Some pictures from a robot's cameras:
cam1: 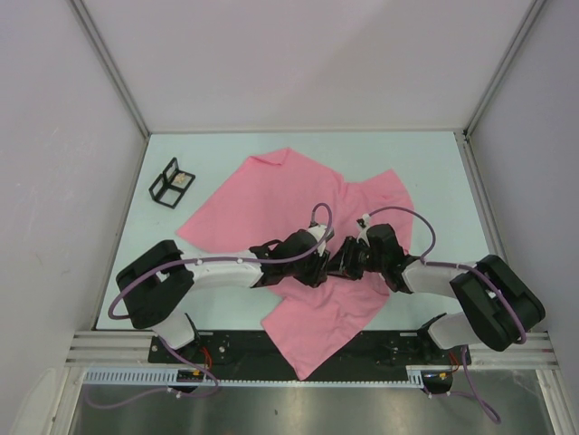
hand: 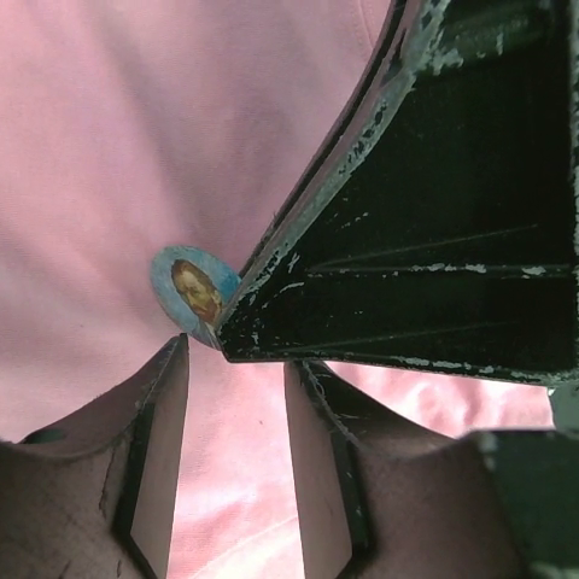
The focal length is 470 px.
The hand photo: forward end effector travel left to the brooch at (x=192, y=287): 2.0 centimeters
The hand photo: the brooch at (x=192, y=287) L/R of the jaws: Left
